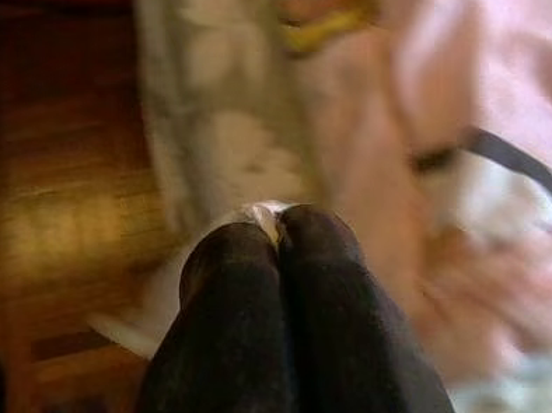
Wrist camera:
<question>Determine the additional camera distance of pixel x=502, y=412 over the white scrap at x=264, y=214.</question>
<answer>by 14.2 cm</answer>
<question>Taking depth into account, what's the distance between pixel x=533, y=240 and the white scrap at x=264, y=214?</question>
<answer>14.6 cm or so.</answer>
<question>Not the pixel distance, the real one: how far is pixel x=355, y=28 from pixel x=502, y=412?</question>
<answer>About 17.4 cm, straight-line.</answer>
